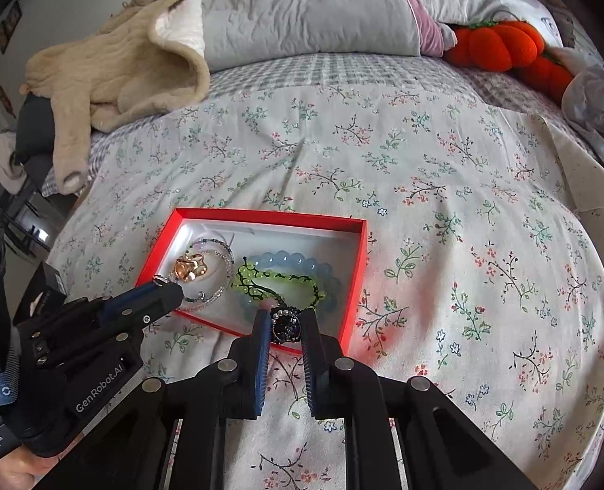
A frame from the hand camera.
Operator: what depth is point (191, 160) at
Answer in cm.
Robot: 39.2 cm.
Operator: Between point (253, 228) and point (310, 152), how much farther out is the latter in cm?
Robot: 11.9 cm.
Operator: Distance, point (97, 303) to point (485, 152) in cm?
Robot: 46.3 cm.
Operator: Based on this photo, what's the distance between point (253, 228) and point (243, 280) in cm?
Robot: 5.0 cm.
